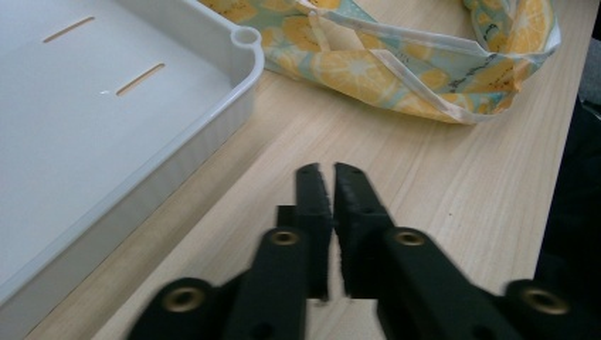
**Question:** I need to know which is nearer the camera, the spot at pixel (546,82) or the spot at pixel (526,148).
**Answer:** spot at pixel (526,148)

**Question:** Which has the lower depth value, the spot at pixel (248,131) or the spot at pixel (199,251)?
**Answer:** spot at pixel (199,251)

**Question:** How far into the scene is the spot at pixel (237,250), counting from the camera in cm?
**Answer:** 15.1

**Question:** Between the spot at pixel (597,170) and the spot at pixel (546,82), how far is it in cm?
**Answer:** 10.7

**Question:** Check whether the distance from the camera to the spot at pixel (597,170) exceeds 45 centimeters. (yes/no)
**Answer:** No

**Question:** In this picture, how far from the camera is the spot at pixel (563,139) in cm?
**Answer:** 21.9

